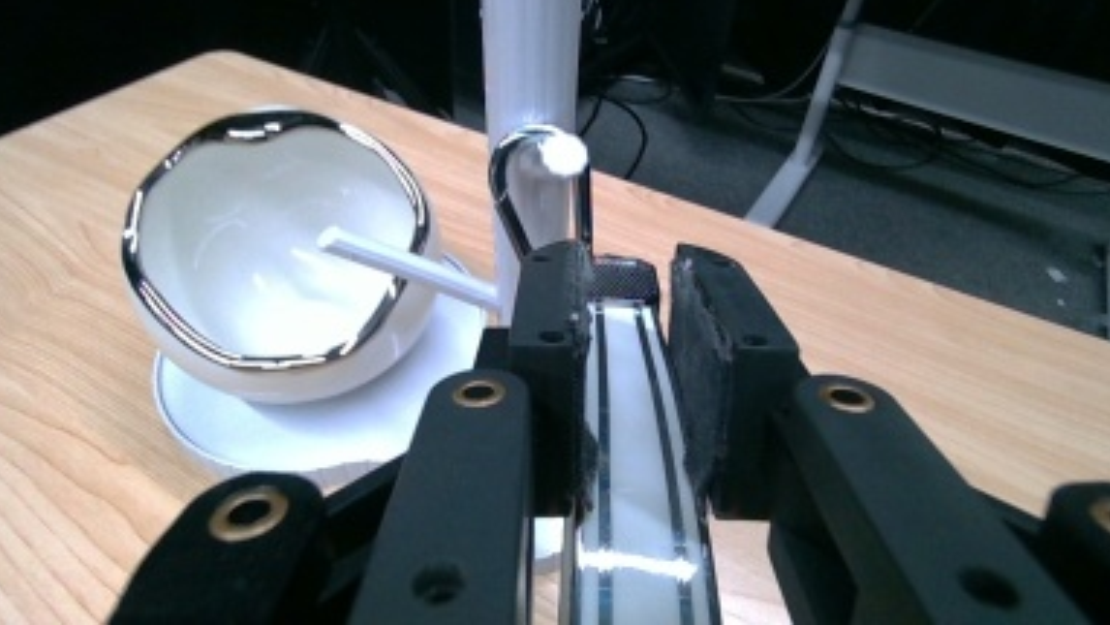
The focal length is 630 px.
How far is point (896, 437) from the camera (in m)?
0.066
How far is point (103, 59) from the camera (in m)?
1.013
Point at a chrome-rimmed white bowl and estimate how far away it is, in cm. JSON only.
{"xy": [274, 318], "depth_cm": 31.6}
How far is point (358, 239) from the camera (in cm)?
16.1
